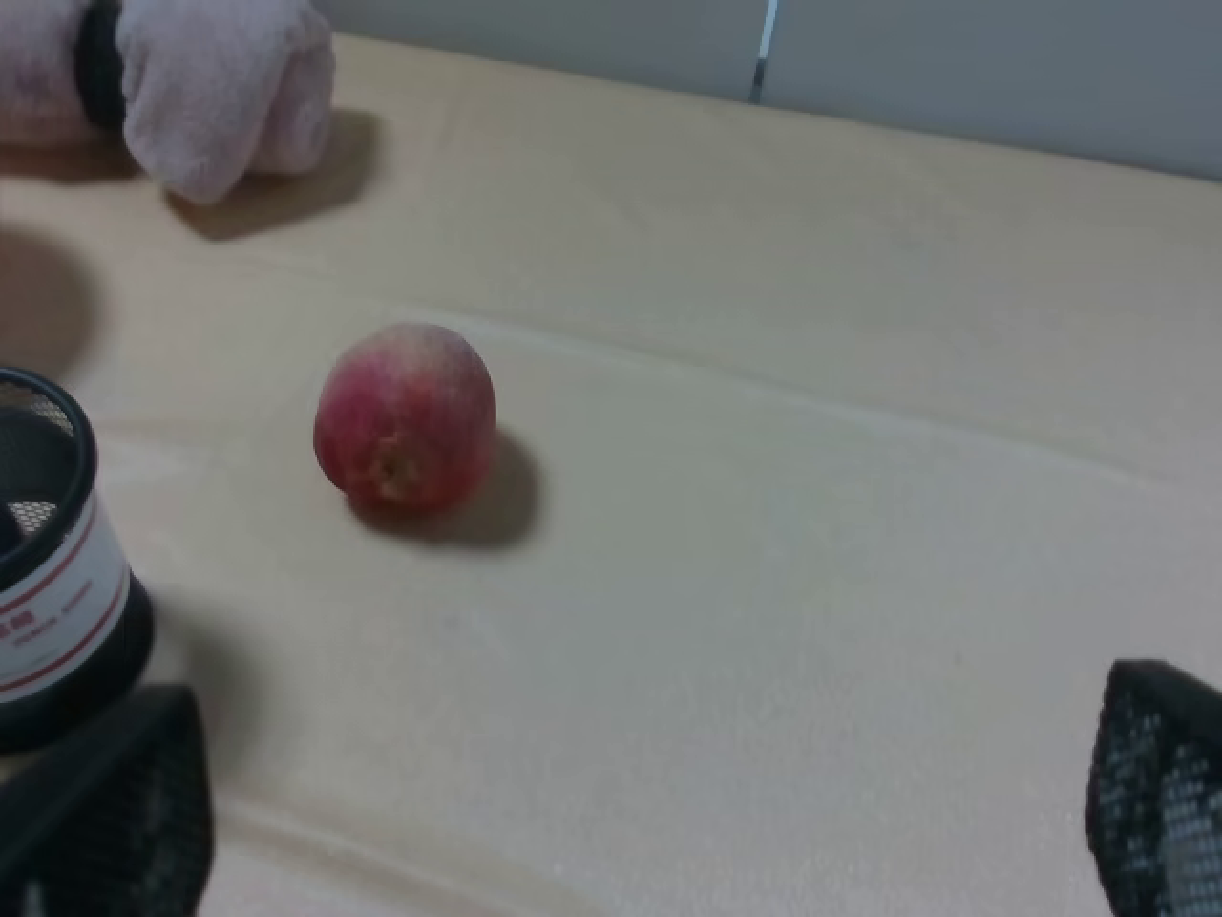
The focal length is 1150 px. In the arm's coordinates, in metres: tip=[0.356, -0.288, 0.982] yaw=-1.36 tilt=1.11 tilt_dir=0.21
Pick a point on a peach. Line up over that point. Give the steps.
Peach: at (405, 419)
Spot straight below the gripper: below the image
Offset right in the image: about -0.074 m
Offset up in the image: about 0.231 m
Image right, in the arm's axes = (cos(yaw), sin(yaw)) = (cos(-1.36), sin(-1.36)) = (0.209, -0.978)
Image up, in the arm's axes = (-sin(yaw), cos(yaw)) = (0.978, 0.209)
Move = offset right * image right + offset up * image up = -0.074 * (0.209, -0.978) + 0.231 * (0.978, 0.209) = (0.210, 0.121) m
New position = tip + move = (0.356, -0.288) + (0.210, 0.121) = (0.566, -0.167) m
Length of the move = sqrt(0.210^2 + 0.121^2) = 0.242 m
Lined up to begin with (within 0.02 m)? 0.242 >= 0.02, so no
